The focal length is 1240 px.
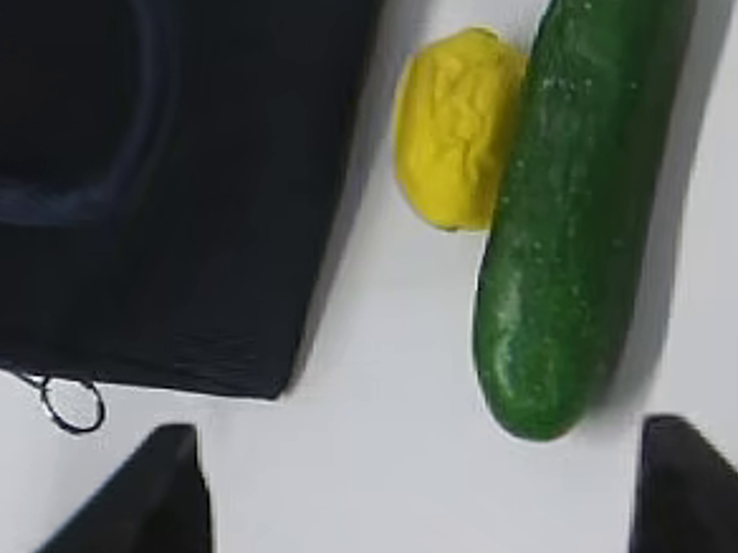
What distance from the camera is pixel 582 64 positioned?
356 millimetres

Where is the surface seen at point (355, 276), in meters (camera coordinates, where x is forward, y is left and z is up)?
(0.480, 0.005, 0.000)

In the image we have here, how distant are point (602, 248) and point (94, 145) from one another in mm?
171

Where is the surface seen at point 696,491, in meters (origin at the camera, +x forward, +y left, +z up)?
(0.101, -0.027, -0.018)

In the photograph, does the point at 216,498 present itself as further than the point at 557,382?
Yes

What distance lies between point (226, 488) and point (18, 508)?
207 mm

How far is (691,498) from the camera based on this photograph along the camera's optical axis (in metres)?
0.100

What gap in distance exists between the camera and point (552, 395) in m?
0.356

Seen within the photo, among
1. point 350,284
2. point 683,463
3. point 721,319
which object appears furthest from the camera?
point 350,284

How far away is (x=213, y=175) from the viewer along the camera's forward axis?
449 mm

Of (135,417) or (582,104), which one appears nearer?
(582,104)

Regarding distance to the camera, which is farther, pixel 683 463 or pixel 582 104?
pixel 582 104

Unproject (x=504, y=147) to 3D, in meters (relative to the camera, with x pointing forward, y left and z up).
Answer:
(0.390, -0.043, 0.041)

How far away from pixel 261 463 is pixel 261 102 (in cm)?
15.3

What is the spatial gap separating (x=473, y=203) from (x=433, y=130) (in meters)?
0.027

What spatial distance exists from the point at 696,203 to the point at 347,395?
6.64 inches

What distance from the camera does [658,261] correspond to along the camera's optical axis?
1.213 feet

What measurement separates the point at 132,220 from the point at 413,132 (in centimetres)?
10.6

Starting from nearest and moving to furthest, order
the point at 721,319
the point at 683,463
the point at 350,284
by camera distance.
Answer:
the point at 683,463, the point at 721,319, the point at 350,284

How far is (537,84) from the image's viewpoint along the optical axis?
0.367 m

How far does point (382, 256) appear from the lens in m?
0.468

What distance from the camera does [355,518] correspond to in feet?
1.515

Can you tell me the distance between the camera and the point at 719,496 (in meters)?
0.100
